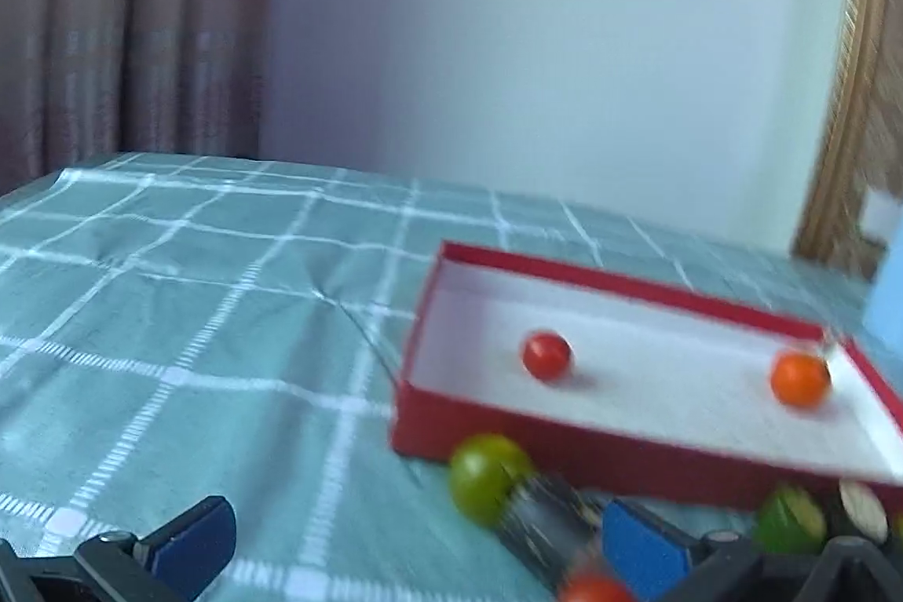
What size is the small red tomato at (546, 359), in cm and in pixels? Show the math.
Physical size ≈ 2.6 cm
Opposite edges: (546, 331), (546, 381)
Apparent size = 381 - 331 = 50 px
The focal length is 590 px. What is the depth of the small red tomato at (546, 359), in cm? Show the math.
Depth = focal length × physical size / apparent size = 590 × 2.6 / 50 = 30.7 cm
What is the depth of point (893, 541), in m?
0.188
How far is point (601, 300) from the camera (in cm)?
38.4
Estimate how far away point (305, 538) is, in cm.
19.4
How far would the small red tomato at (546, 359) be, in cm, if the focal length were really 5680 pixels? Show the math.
Depth = focal length × physical size / apparent size = 5680 × 2.6 / 50 = 295.4 cm
